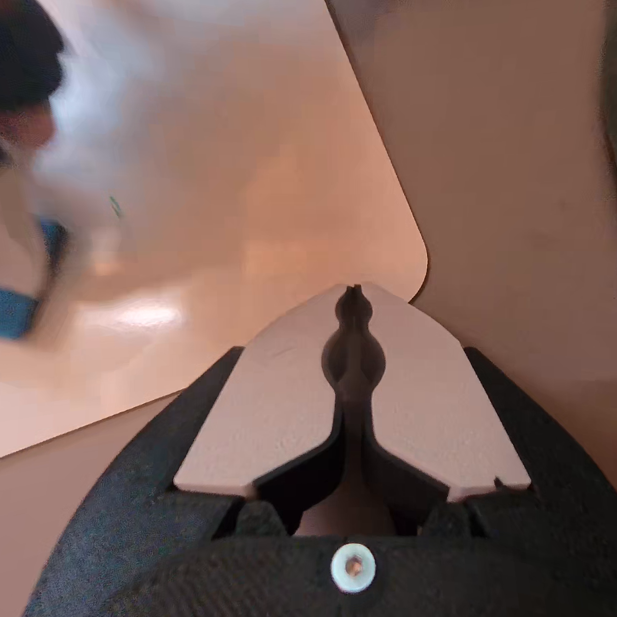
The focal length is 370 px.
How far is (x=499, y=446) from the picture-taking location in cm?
6.6

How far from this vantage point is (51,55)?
0.114m

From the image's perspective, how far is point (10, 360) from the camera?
16.3 cm

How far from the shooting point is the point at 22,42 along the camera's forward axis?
10.8 centimetres

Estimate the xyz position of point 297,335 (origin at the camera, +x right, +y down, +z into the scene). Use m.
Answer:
(-0.002, 0.008, 0.101)

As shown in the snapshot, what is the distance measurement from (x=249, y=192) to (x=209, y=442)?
0.114 metres

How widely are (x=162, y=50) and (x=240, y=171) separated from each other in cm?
6.8

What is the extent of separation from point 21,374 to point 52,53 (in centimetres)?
11.5

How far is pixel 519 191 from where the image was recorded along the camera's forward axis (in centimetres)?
14.4

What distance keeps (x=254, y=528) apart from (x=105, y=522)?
0.024 meters

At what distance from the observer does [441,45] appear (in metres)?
0.158

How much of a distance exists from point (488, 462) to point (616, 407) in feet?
0.349

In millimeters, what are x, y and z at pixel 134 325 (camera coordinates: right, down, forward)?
(-67, 7, 158)

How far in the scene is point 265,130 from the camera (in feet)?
0.536

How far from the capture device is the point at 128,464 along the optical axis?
71 millimetres

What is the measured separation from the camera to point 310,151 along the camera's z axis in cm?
15.9

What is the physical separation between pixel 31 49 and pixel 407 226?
4.90 inches

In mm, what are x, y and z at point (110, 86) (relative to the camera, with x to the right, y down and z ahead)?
(-84, -96, 176)
